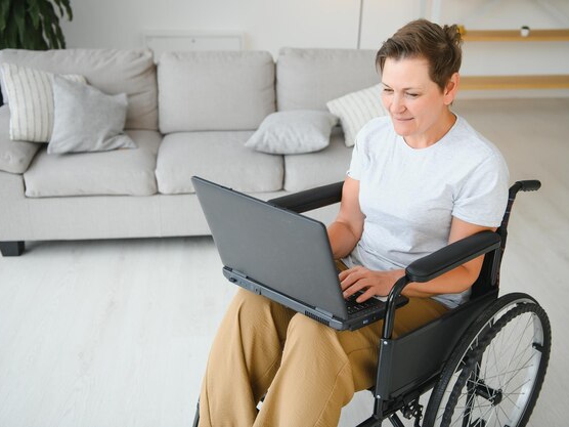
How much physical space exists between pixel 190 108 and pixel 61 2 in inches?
49.0

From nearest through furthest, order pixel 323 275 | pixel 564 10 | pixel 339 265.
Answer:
pixel 323 275, pixel 339 265, pixel 564 10

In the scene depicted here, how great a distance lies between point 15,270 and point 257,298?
4.86 feet

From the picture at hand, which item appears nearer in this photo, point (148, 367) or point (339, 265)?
point (339, 265)

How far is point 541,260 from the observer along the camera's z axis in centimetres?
273

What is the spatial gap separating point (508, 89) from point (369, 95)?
97.9 inches

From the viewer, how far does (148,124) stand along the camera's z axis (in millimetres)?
3080

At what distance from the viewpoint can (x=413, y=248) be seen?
1582 mm

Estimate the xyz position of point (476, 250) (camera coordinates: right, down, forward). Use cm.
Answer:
(39, 8, 140)

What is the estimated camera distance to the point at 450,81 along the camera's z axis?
1.45 meters

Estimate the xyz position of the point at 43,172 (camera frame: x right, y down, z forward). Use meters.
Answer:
(-0.92, -0.16, 2.61)

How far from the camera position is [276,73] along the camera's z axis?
10.1 ft

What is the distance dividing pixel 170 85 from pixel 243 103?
0.33 meters

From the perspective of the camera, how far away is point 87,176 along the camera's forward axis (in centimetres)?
261

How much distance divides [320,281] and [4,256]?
1860mm

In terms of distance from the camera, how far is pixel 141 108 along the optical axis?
304cm

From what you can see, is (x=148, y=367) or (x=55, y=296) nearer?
(x=148, y=367)

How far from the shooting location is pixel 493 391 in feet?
5.33

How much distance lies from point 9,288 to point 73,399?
74cm

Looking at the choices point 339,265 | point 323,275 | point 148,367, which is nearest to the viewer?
point 323,275

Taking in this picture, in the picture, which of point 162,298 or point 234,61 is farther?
point 234,61

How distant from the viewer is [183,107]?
3.02 m

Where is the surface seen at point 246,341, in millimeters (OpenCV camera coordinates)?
(-84, 279, 1494)
